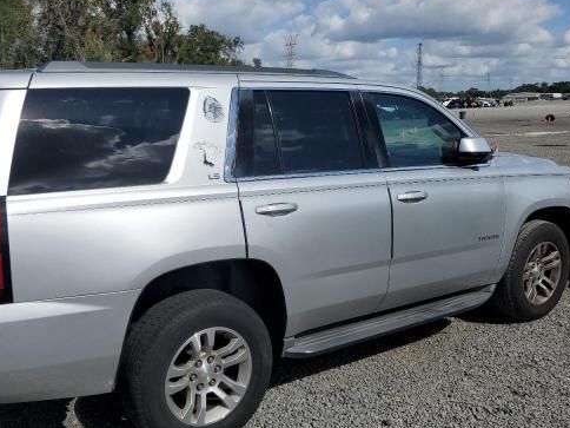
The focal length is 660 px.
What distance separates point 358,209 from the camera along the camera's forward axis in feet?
12.8

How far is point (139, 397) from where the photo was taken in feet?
10.2

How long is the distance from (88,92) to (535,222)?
351cm

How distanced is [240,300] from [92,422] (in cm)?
112

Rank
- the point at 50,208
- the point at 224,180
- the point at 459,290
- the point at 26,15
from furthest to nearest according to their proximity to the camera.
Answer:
the point at 26,15 → the point at 459,290 → the point at 224,180 → the point at 50,208

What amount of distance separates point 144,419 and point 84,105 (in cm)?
153

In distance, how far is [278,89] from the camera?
12.6 ft

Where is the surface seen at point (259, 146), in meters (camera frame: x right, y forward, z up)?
(-0.14, 3.66, 0.37)

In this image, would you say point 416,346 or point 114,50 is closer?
point 416,346

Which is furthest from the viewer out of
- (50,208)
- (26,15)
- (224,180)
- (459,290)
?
(26,15)

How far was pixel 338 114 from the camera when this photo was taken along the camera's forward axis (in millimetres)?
4104

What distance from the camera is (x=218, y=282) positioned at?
359cm

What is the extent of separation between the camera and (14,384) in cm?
291

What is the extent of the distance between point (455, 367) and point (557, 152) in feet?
57.8

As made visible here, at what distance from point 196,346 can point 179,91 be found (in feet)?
4.26

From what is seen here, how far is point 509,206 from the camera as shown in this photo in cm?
480

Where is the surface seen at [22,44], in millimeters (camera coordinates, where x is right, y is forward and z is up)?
(-12524, 31423, 8107)

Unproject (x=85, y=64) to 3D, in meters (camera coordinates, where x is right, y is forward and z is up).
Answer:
(-1.03, 3.40, 0.77)

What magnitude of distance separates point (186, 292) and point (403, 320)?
161 cm

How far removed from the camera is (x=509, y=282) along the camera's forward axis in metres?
5.00

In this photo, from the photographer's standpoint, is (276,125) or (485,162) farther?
(485,162)

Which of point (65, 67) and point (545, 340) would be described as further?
point (545, 340)

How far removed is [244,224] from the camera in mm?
3404
